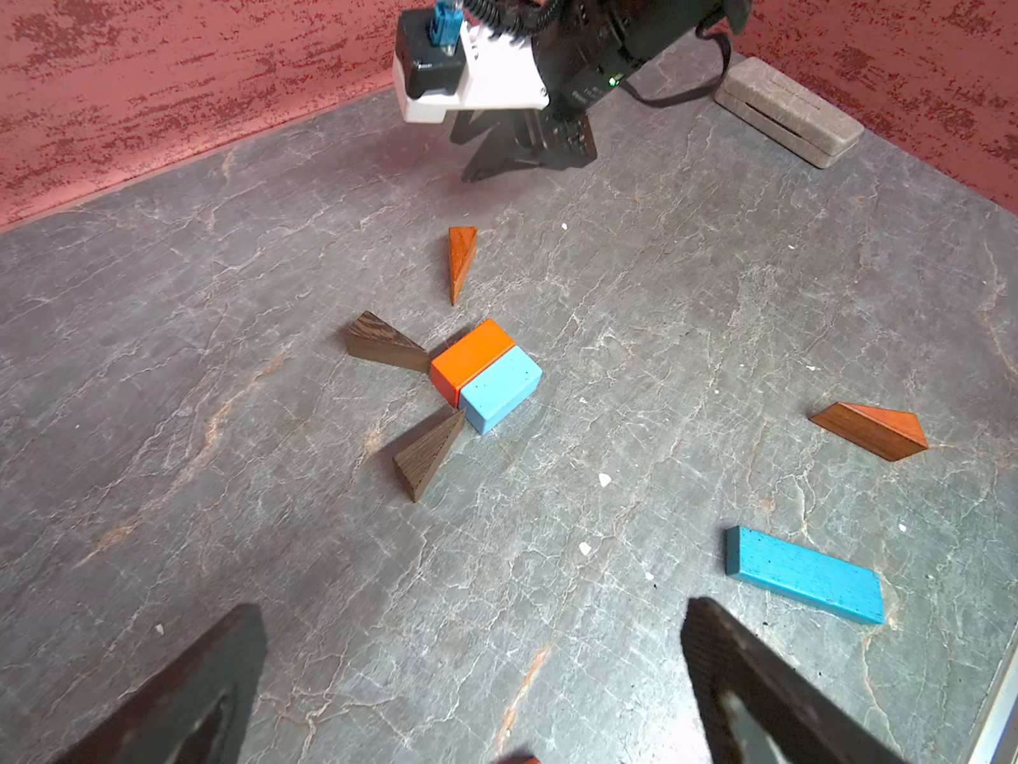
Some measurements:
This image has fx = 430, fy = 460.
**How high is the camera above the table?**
approx. 29.4 centimetres

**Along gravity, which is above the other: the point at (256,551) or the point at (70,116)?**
the point at (70,116)

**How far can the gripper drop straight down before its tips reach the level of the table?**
approx. 18.7 centimetres

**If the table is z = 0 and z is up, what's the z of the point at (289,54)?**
approx. 4.6 centimetres

